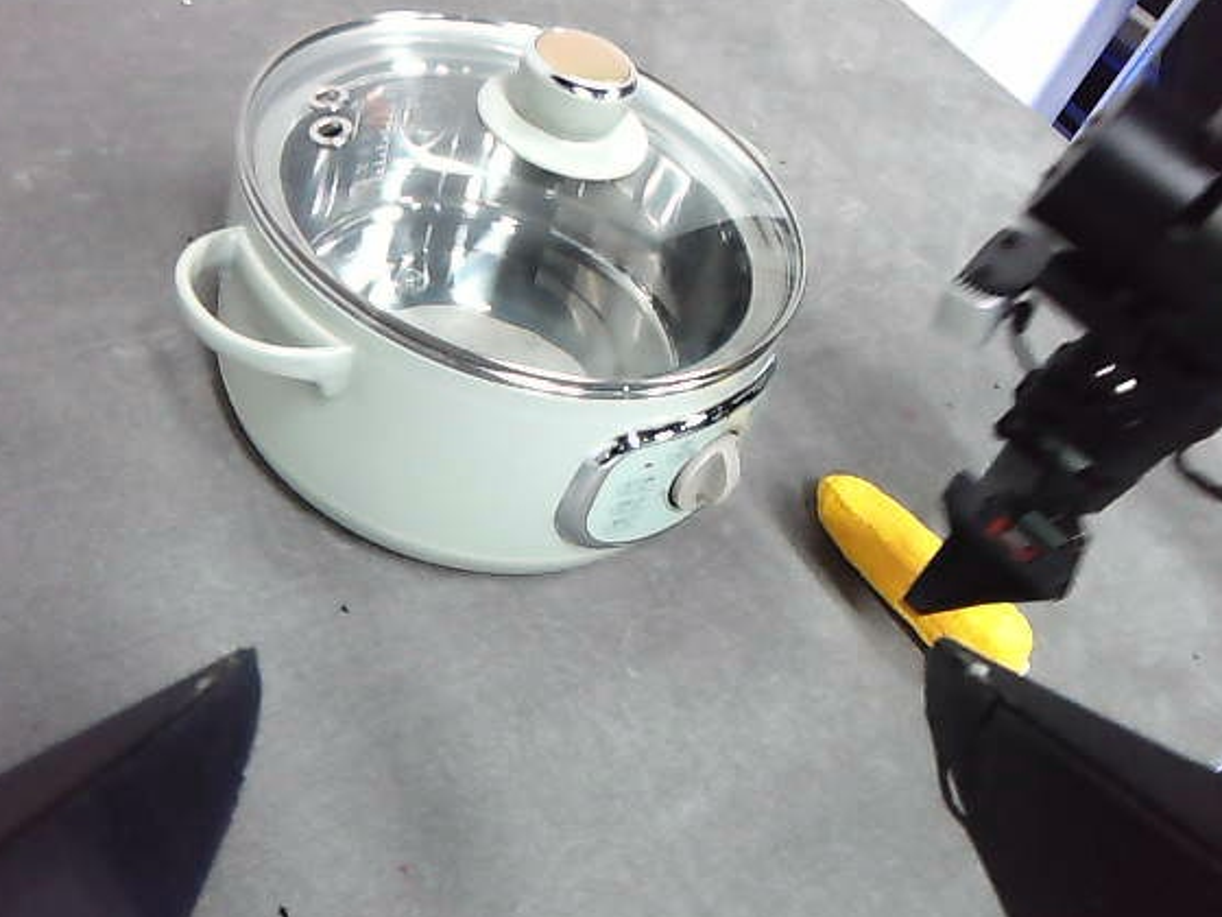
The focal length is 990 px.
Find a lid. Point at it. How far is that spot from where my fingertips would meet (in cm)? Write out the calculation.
Where the fingertips would meet: at (593, 677), depth: about 13.3 cm
Lid: at (513, 256), depth: about 51.2 cm
Ahead = object depth - fingertip depth = 51.2 - 13.3 = 37.9 cm
Right of the fingertips: about -4.1 cm
Down from the fingertips: about -14.1 cm
Total distance = sqrt(ahead^2 + right^2 + down^2) = sqrt(37.9^2 + (-4.1)^2 + (-14.1)^2) = 40.6 cm
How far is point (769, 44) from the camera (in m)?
0.897
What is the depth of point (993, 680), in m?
0.116
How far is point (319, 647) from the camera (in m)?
0.407
